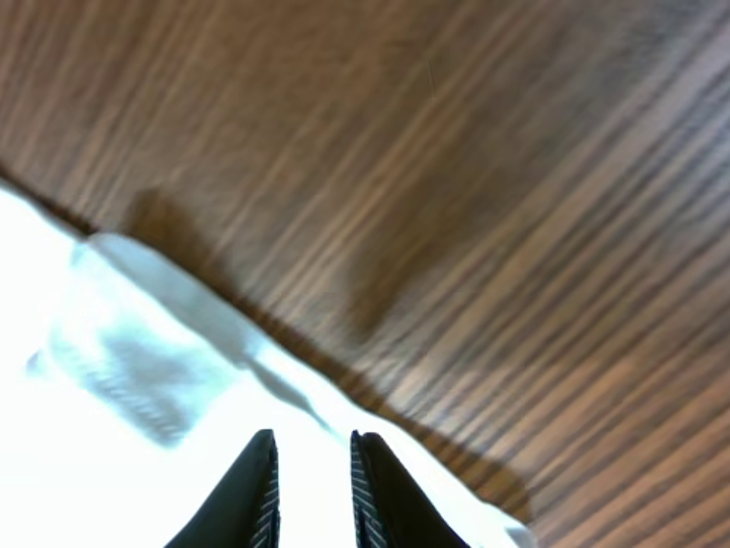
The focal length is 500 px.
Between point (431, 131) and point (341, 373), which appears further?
point (341, 373)

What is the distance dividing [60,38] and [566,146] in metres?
0.100

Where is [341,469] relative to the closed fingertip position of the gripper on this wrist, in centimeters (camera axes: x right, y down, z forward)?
(0.2, 1.4, 2.7)

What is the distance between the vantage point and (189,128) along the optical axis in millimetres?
96

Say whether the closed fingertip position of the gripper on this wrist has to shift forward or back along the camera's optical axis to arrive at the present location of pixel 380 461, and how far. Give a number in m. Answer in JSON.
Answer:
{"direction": "back", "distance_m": 0.017}

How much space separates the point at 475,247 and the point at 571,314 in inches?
0.98

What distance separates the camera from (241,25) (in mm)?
89

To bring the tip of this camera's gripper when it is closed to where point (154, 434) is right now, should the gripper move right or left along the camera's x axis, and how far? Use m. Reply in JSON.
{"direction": "left", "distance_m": 0.043}

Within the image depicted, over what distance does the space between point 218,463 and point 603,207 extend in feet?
0.344

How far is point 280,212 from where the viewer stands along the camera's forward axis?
102 millimetres

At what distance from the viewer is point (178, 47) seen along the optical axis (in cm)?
9.1

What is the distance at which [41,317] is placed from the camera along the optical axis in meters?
0.113

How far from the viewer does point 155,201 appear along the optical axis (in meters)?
0.102

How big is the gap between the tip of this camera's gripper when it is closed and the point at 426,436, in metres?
0.034

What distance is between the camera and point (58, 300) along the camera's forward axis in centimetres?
11.0

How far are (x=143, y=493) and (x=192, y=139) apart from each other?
9.9 cm

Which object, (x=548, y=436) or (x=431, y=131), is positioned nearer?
(x=431, y=131)

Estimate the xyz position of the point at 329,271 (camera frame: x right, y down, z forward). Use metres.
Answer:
(-0.008, -0.001, 0.106)

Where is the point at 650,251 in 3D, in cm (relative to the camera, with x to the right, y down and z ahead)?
(5.5, -0.4, 10.0)

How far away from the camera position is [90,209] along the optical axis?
4.10 inches

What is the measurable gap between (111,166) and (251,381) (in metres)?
0.056

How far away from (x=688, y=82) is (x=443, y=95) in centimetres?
4.1

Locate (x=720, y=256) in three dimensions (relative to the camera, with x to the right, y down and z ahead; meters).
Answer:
(0.068, -0.003, 0.100)

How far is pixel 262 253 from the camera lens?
0.345 ft
